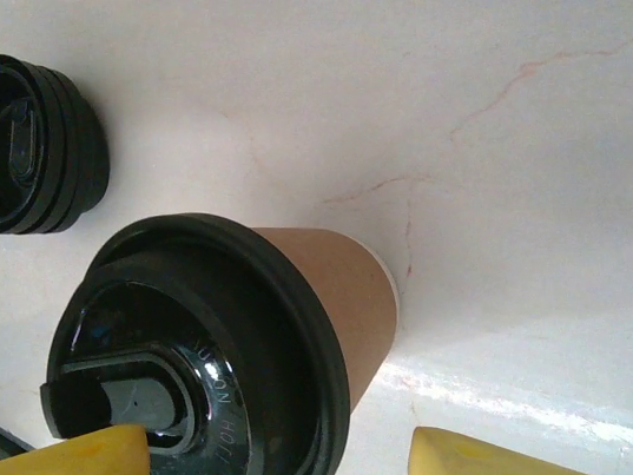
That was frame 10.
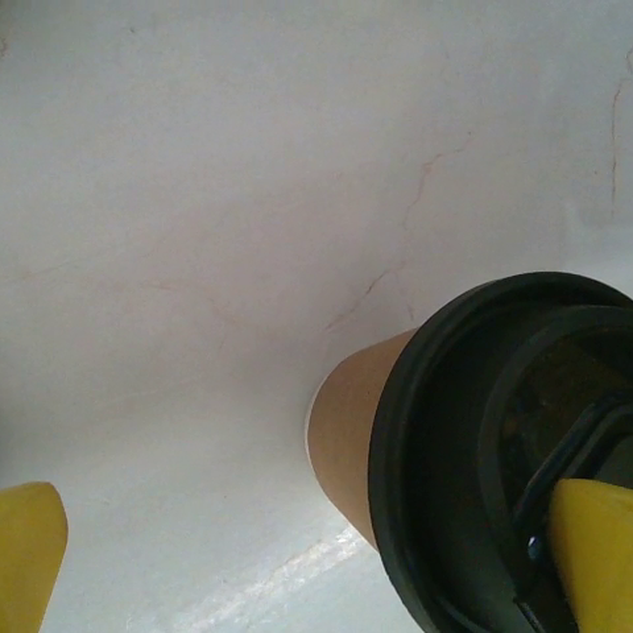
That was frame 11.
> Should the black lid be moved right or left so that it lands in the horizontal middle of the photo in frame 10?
Right
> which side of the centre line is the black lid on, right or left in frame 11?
Right
